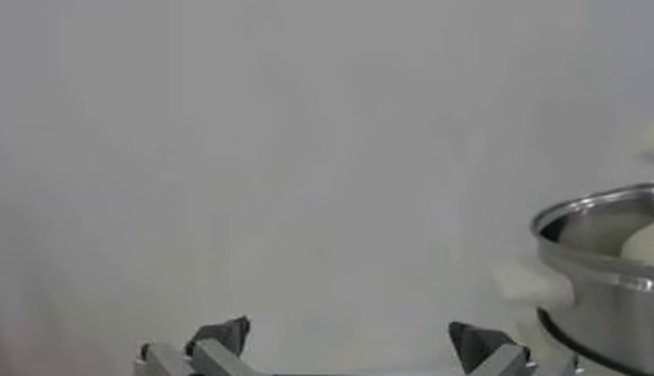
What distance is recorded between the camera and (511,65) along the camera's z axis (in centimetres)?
59.0

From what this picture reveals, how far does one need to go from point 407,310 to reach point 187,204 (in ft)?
1.06

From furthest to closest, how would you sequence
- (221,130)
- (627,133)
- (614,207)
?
(221,130) → (627,133) → (614,207)

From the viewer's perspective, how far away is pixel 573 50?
576 mm

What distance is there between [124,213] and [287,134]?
25.9cm

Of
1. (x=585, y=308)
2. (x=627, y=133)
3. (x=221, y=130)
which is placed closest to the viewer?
(x=585, y=308)

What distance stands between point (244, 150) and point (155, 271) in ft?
0.72

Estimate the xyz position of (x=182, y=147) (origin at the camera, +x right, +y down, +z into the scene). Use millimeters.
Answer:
(-190, -53, 673)

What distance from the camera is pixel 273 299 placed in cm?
68.4

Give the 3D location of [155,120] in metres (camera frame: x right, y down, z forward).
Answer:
(-0.227, -0.088, 0.673)

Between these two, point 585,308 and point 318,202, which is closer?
point 585,308

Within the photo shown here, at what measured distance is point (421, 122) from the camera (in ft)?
2.02

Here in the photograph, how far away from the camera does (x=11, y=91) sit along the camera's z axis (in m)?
0.70

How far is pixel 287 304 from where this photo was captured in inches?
26.83

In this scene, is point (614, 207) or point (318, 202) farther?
point (318, 202)

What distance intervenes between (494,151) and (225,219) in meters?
0.35

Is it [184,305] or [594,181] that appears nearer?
[594,181]

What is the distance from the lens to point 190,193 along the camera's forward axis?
680 mm

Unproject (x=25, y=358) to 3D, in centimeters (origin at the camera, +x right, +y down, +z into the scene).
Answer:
(-46.6, 26.3, 77.3)

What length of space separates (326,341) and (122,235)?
0.32m

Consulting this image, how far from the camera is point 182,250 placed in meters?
0.70

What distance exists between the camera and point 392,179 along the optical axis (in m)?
0.63

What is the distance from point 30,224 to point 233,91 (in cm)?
36.5
